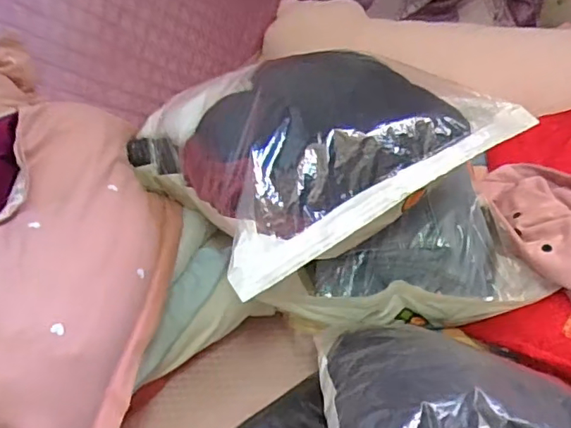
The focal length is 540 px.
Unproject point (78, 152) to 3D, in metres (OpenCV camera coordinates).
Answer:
(-0.293, -0.087, 0.766)

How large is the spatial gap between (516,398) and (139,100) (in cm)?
85.1

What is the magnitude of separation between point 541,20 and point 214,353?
3.972 feet

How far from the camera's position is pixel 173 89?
1123mm

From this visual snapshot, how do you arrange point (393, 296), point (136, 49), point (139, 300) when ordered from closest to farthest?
point (139, 300) < point (393, 296) < point (136, 49)

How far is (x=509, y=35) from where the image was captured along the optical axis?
126.9 centimetres

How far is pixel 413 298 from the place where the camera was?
2.589 feet

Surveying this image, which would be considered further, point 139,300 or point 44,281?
point 139,300

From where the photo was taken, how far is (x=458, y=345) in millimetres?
683

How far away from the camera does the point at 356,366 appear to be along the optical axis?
2.149 feet

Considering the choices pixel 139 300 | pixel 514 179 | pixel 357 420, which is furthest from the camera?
pixel 514 179

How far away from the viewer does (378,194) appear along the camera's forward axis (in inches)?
25.08

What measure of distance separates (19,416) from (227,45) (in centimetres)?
88.8

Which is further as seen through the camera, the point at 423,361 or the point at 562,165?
the point at 562,165

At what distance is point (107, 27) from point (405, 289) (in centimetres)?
69.9

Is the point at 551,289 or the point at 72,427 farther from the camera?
the point at 551,289

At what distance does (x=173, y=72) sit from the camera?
1.113m

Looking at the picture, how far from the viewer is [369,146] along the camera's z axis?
649mm

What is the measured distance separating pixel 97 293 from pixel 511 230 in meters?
0.577

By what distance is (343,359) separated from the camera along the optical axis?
69.1 cm

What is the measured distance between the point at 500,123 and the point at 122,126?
567 mm

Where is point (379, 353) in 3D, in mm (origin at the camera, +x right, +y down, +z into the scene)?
(113, 169, 651)

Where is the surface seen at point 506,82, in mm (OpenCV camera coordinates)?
(487, -291, 1191)
